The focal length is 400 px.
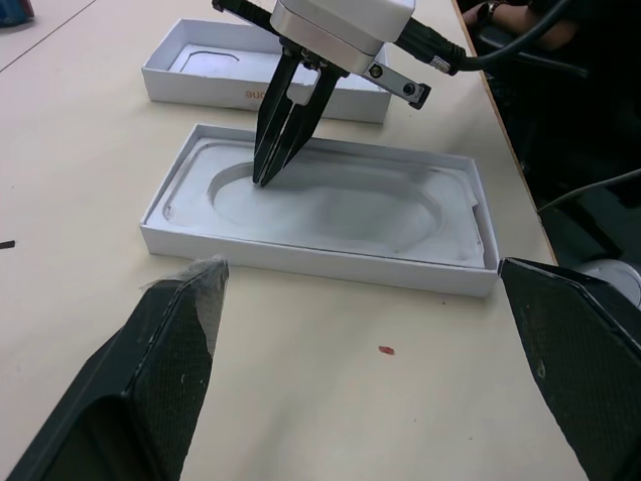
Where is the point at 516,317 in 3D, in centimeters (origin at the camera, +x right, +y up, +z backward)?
(4.7, -1.8, -9.5)

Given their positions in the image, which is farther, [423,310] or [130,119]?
[130,119]

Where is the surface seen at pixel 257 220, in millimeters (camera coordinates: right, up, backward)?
(-36, 12, -230)

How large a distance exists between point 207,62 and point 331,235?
0.760ft

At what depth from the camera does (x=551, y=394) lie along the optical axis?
80mm

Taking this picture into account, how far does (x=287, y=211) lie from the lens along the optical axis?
239 millimetres

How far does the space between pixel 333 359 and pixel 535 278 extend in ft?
0.381

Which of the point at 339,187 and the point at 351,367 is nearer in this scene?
the point at 351,367

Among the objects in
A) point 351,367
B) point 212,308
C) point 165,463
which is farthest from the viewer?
point 351,367

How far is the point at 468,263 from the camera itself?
0.730ft

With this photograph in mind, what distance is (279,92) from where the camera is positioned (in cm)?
22.9

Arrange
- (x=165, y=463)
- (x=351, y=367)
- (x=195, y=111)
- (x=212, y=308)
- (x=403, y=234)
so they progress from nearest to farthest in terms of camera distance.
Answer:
1. (x=165, y=463)
2. (x=212, y=308)
3. (x=351, y=367)
4. (x=403, y=234)
5. (x=195, y=111)

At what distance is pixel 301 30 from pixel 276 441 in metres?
0.172

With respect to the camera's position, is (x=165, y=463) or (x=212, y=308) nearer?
(x=165, y=463)

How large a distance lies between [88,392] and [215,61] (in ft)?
1.184

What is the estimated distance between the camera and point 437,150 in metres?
0.299

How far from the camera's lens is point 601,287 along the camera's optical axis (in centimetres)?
7.3

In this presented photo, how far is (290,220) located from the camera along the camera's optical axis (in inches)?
9.18

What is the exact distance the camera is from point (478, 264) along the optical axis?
0.726ft

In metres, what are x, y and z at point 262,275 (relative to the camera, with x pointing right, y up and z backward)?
(-0.031, -0.019, -0.213)

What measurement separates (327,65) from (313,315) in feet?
0.436

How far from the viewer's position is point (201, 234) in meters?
0.208

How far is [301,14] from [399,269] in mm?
127
